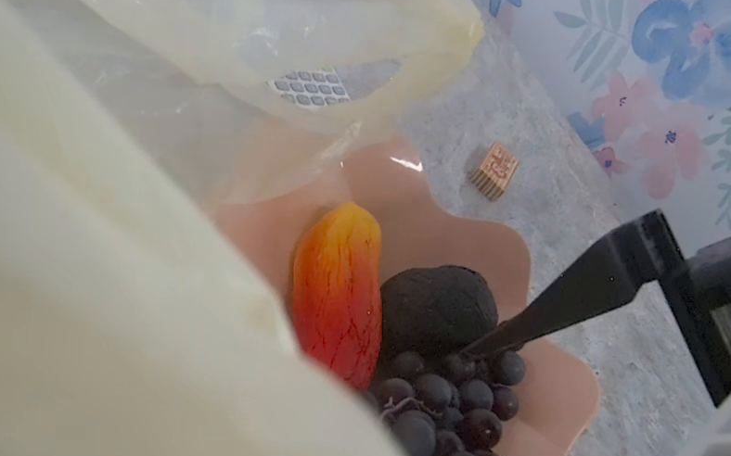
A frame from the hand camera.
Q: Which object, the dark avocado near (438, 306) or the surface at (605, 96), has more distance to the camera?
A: The surface at (605, 96)
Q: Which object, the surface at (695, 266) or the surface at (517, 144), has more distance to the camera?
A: The surface at (517, 144)
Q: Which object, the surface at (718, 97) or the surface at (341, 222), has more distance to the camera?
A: The surface at (718, 97)
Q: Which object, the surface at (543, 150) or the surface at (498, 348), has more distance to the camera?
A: The surface at (543, 150)
